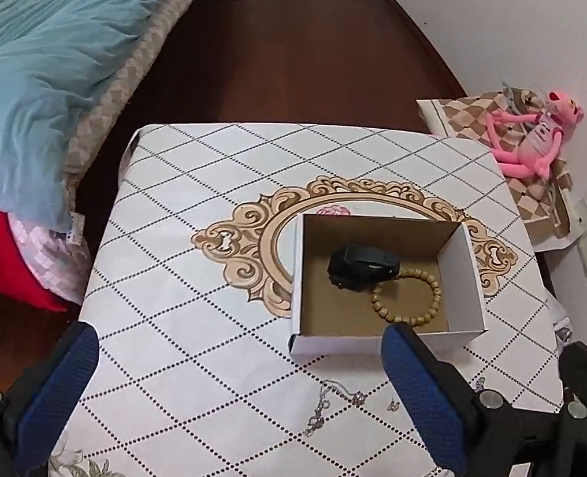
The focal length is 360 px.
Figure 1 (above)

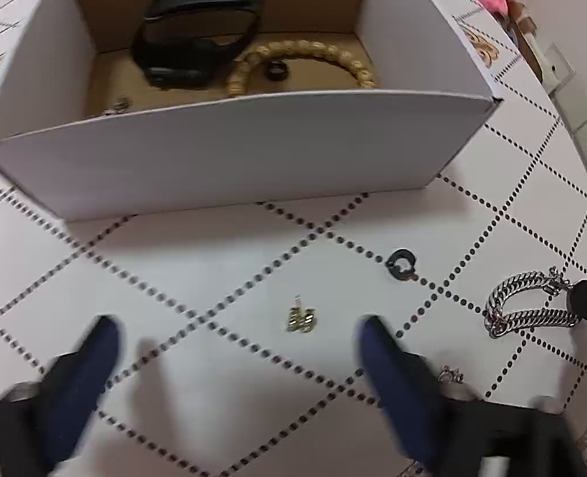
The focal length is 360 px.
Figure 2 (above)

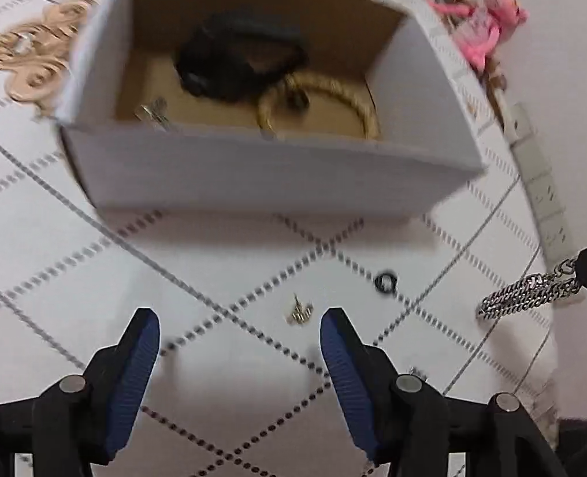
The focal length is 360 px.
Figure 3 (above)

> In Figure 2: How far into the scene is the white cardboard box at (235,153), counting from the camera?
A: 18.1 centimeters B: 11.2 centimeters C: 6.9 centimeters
B
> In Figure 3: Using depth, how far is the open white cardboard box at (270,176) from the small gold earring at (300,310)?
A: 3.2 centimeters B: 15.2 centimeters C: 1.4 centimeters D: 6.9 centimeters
D
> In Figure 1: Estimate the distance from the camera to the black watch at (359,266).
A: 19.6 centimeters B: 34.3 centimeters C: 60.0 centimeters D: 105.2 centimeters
B
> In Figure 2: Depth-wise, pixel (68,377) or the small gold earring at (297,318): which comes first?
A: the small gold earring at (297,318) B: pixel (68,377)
B
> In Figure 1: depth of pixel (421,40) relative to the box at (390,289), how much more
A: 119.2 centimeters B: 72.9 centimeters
A
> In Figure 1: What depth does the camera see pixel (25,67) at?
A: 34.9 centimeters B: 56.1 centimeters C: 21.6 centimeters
A
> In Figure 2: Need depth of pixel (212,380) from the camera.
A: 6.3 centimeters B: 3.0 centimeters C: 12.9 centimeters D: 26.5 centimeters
C
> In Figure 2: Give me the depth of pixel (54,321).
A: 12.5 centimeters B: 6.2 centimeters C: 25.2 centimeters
A
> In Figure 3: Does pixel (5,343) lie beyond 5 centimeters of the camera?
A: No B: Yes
B
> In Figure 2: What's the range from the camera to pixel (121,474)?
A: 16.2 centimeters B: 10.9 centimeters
B
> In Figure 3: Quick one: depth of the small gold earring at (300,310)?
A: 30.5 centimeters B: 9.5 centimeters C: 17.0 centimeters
C
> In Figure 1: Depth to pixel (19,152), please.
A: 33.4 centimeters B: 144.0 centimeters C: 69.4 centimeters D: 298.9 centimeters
A
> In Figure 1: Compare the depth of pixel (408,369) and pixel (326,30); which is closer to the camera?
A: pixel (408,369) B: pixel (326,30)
A
